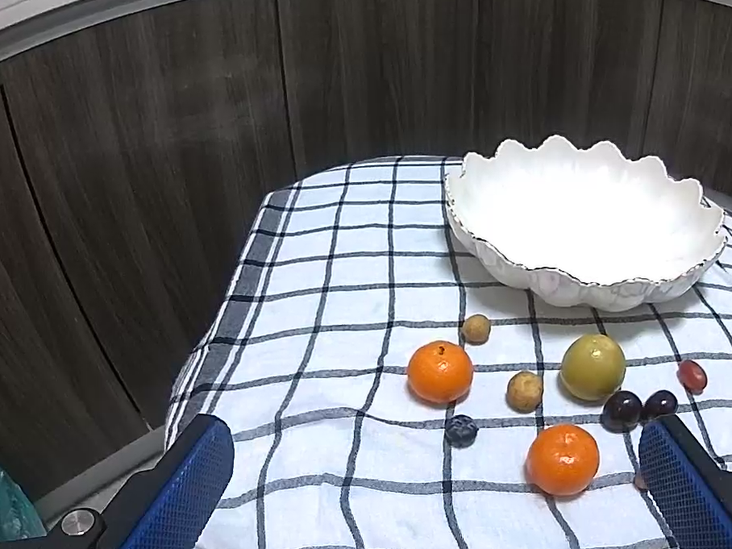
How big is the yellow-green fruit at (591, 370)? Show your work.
True size ≈ 4.8 cm
Opposite edges: (578, 397), (609, 337)
Size in pixels = √((609 - 578)² + (397 - 337)²) = 68 px
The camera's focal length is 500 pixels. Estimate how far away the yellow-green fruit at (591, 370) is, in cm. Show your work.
Distance from the camera = focal length · true size / size in pixels = 500 · 4.8 / 68 = 35.3 cm
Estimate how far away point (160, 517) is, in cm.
7.2
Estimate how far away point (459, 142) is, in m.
1.04
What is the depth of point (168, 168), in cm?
60.6
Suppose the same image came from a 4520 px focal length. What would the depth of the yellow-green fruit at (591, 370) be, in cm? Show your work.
Distance from the camera = focal length · true size / size in pixels = 4520 · 4.8 / 68 = 319.1 cm
